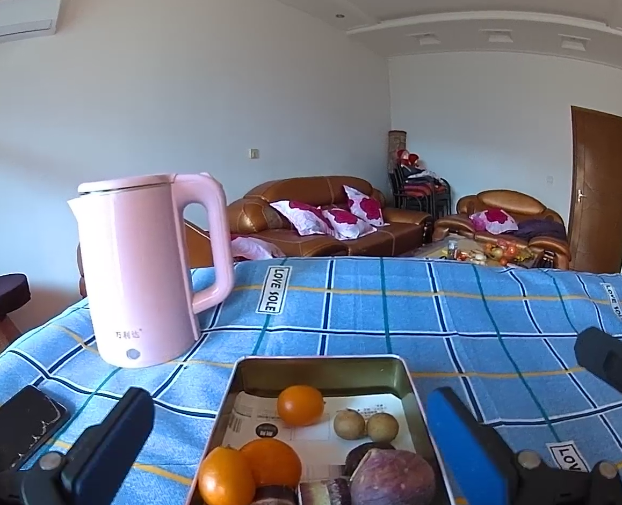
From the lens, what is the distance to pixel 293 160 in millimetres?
3167

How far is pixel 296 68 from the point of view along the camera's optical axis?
3024mm

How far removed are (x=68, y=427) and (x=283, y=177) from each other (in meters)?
3.024

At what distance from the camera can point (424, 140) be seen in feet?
13.973

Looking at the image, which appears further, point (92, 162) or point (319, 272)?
point (92, 162)

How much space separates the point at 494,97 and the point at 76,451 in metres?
4.739

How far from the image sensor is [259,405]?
0.271 m

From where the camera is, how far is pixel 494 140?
11.892 feet

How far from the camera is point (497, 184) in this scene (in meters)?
3.704

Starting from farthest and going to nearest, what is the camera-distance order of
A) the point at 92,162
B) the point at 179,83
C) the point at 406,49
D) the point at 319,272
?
the point at 406,49 > the point at 179,83 > the point at 92,162 > the point at 319,272

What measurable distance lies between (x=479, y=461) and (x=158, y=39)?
2794mm

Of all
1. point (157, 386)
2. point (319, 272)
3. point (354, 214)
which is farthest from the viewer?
point (354, 214)

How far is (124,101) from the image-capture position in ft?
6.091

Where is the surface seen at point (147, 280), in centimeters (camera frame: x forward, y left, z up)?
(32.6, 17.7, -2.7)

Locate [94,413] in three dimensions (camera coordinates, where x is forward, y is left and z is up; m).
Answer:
(0.236, 0.208, -0.149)

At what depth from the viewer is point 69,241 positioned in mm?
1717

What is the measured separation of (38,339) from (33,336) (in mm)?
13

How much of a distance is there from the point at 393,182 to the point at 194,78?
2.771 meters

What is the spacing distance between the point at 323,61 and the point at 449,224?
7.471 feet

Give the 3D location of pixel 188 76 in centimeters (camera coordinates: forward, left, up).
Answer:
(219.4, 91.7, 142.1)

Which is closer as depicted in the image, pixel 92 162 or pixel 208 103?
pixel 92 162

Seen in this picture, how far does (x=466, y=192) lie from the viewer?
4000 mm

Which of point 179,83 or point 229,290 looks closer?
point 229,290
